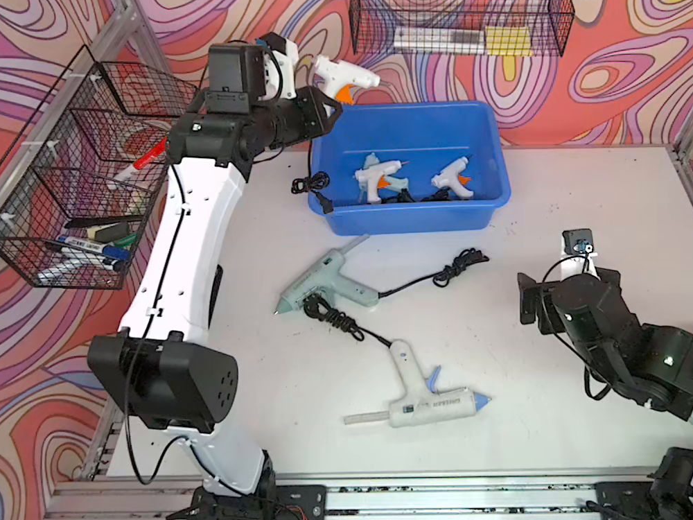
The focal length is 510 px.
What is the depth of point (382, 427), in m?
0.822
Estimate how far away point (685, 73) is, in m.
1.118
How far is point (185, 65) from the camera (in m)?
1.071
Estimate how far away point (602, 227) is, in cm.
110.3
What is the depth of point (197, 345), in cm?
45.8
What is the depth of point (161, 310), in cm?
44.8
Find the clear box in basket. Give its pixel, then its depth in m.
(445, 39), 0.837 m
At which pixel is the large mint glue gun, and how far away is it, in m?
(328, 274), 0.980 m
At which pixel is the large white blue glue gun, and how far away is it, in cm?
(418, 402), 81.5 cm
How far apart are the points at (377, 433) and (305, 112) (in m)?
0.522
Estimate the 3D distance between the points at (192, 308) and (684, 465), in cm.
65.5
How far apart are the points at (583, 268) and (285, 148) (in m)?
0.408
